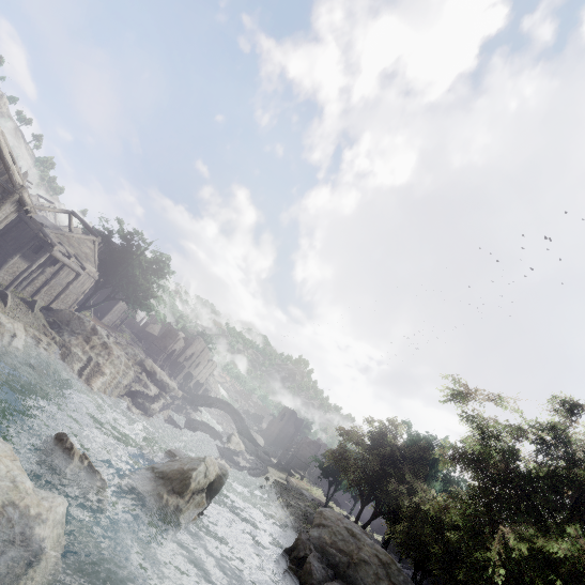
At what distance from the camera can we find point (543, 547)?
949 centimetres

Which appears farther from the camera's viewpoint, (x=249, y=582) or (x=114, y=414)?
(x=114, y=414)

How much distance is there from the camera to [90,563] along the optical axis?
1074 cm

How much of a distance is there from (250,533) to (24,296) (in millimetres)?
26602

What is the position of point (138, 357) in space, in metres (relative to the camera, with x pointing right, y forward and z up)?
(-19.07, 42.26, -8.19)

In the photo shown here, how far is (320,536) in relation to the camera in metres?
20.0

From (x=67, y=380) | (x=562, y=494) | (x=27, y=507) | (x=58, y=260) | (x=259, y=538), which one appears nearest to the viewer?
(x=27, y=507)

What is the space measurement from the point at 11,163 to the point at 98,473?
2016cm

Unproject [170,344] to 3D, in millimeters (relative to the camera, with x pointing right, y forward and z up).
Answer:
(-21169, 59254, -9259)

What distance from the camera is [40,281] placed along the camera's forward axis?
32121 millimetres

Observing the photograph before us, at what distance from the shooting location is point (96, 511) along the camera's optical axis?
12.7 meters

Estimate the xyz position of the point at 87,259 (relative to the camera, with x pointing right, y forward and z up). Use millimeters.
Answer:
(-21240, 35645, 3320)

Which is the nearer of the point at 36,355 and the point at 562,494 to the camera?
the point at 562,494

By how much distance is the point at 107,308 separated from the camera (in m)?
51.0

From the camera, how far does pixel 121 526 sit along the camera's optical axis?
13.9 metres

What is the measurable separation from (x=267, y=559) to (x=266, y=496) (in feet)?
45.1

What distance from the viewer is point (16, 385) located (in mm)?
18656

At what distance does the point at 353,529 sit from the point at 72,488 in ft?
51.6

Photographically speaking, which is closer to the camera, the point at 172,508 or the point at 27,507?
the point at 27,507

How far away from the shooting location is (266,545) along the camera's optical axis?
20.9m

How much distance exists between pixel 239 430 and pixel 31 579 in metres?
51.7

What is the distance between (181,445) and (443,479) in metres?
24.7

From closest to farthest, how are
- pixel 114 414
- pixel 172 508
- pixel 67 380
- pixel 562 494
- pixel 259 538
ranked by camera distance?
pixel 562 494
pixel 172 508
pixel 259 538
pixel 67 380
pixel 114 414
